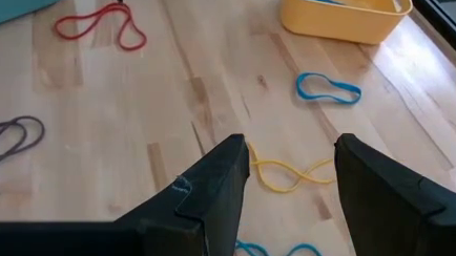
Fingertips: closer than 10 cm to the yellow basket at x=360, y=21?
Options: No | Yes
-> No
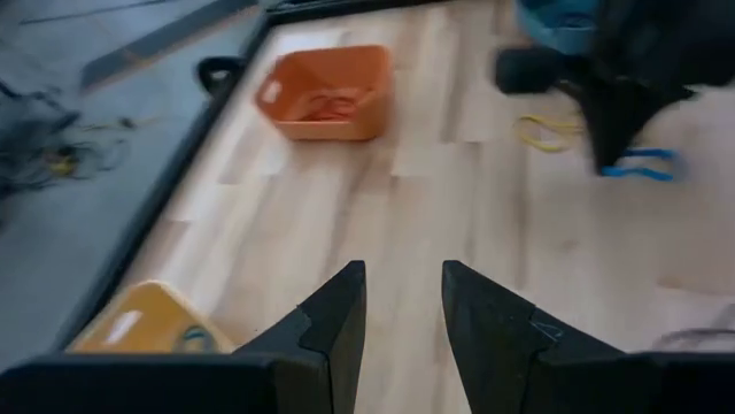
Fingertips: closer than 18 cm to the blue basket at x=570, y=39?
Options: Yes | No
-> No
